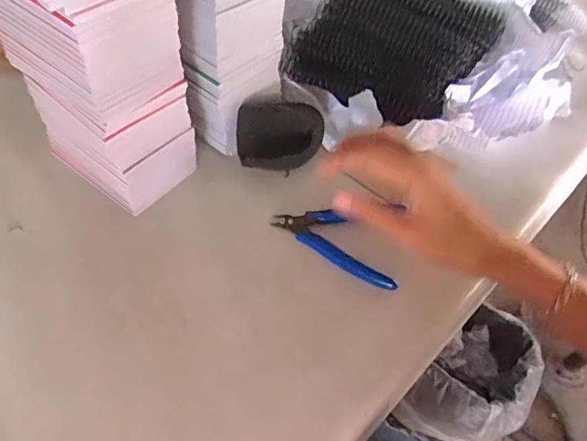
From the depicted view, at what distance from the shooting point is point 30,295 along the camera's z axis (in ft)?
1.272

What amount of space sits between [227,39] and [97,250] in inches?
8.31

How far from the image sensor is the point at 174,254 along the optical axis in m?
0.419

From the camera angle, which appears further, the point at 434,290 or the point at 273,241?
the point at 273,241

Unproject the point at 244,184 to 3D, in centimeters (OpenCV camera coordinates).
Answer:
(-5.0, -3.6, 48.6)

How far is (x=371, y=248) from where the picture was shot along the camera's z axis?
418mm

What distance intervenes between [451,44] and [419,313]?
258 millimetres

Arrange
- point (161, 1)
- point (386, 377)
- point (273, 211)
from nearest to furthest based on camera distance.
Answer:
1. point (161, 1)
2. point (386, 377)
3. point (273, 211)

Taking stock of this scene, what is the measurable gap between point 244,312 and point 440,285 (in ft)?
0.528

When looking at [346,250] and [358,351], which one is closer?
[358,351]

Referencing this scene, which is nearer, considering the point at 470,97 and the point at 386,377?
the point at 386,377

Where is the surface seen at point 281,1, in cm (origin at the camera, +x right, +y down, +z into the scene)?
(-1.1, -19.0, 41.8)

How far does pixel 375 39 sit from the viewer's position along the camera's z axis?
18.83 inches

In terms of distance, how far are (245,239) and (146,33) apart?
18.9 centimetres

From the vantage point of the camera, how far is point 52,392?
0.338 metres

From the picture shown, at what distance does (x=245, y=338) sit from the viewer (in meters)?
0.372

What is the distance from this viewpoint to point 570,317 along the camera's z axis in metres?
0.352

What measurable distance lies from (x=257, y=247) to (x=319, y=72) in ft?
0.630

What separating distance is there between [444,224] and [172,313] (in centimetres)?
22.0

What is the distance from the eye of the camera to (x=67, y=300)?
0.384 metres

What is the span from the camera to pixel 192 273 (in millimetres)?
410

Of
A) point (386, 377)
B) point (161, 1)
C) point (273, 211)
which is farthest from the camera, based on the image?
point (273, 211)

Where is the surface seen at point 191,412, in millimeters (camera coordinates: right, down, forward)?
(-70, 133, 334)
